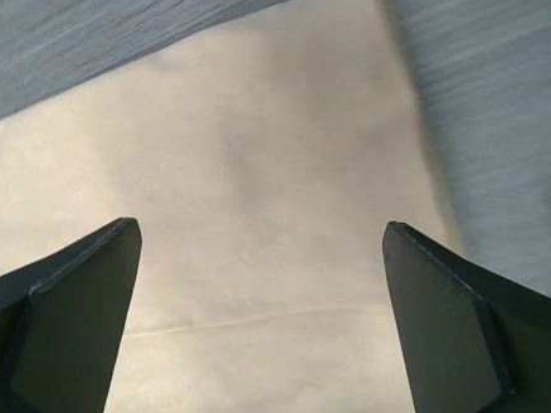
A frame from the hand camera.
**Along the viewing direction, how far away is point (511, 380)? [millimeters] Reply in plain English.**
Its depth is about 76mm.

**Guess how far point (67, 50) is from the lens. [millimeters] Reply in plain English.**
Around 228mm.

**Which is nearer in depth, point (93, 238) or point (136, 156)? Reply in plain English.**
Point (93, 238), I think.

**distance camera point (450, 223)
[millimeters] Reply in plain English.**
I'd say 196mm.

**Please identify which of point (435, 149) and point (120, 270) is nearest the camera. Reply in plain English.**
Going with point (120, 270).

